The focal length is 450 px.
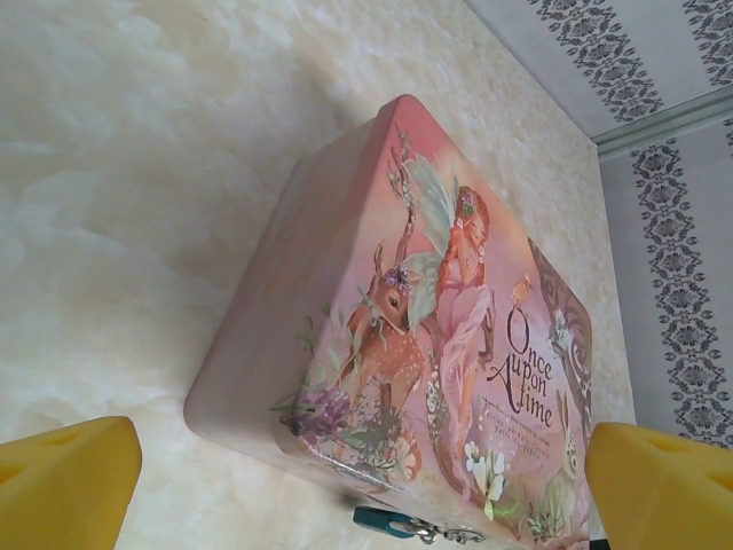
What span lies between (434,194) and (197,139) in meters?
0.125

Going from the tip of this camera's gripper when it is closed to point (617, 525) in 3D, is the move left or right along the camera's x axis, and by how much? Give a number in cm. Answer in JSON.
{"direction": "right", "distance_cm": 4.8}

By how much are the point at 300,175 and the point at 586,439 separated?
0.254 metres

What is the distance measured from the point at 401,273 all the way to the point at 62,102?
0.161 meters

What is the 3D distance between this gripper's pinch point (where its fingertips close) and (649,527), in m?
0.052

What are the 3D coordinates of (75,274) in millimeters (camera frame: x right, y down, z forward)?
(-115, -2, 181)

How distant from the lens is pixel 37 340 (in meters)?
0.168

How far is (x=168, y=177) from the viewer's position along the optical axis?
0.217m

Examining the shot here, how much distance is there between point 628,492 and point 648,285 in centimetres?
78.9

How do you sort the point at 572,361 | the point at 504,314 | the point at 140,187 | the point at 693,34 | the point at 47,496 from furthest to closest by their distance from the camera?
the point at 693,34 > the point at 572,361 > the point at 504,314 > the point at 140,187 > the point at 47,496

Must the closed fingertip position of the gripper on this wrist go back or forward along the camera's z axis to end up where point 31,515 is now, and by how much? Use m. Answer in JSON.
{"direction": "back", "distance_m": 0.029}

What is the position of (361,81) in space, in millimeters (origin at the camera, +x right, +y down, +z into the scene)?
(2, -148, 338)

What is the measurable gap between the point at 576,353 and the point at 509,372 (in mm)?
100

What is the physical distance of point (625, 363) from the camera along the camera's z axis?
669mm

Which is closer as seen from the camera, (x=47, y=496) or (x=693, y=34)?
(x=47, y=496)

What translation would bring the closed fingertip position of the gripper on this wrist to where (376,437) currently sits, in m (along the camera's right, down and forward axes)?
(0.006, 0.023, 0.070)

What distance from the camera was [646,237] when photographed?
75.7cm

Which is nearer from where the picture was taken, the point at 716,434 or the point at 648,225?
the point at 716,434

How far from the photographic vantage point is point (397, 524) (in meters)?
0.231

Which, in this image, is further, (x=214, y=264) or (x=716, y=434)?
(x=716, y=434)

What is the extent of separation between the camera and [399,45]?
38.5cm

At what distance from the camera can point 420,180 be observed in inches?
8.53

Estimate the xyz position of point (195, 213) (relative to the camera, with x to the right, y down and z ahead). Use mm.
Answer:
(-81, -32, 223)

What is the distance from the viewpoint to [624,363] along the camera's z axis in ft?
2.183

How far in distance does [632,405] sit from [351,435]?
73.2 cm

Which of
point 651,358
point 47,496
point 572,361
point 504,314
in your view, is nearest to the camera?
point 47,496

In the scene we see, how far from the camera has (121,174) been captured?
0.661ft
